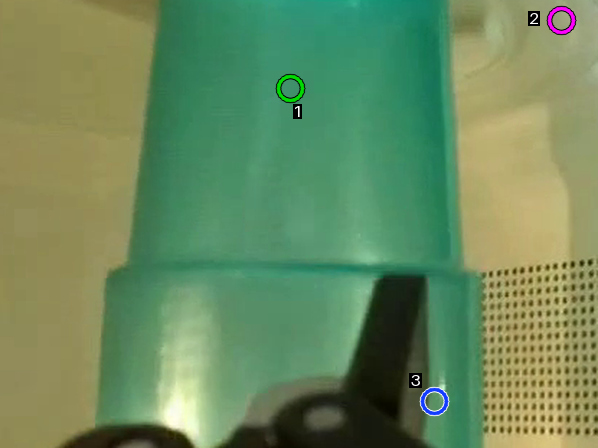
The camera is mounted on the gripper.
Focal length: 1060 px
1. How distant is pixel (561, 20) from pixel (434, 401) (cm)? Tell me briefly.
approx 13.9 cm
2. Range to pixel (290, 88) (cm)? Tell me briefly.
About 22.4 cm from the camera.
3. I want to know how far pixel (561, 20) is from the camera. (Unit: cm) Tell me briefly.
30.5 cm from the camera.
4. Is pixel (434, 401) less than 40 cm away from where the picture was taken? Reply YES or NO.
YES
